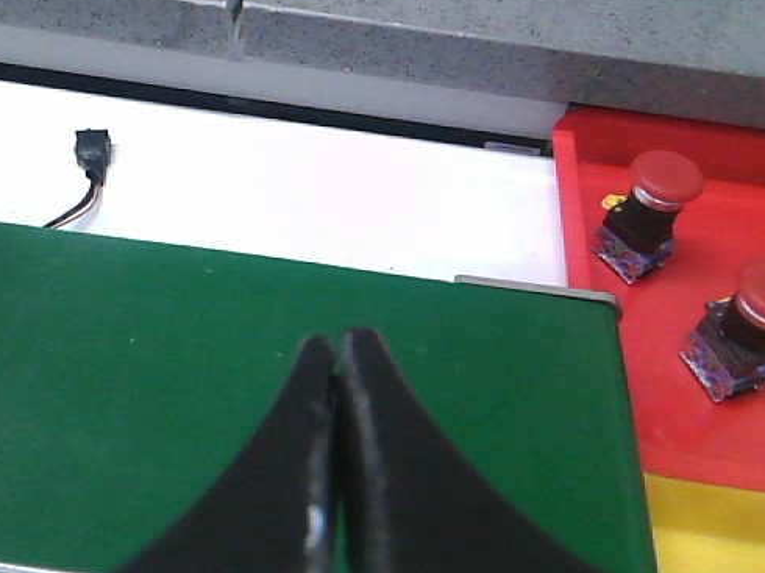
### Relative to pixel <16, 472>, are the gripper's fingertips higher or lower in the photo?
higher

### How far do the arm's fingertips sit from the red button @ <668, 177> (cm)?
35.1

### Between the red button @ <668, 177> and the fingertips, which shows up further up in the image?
the red button @ <668, 177>

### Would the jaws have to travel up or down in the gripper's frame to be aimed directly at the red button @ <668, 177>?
down

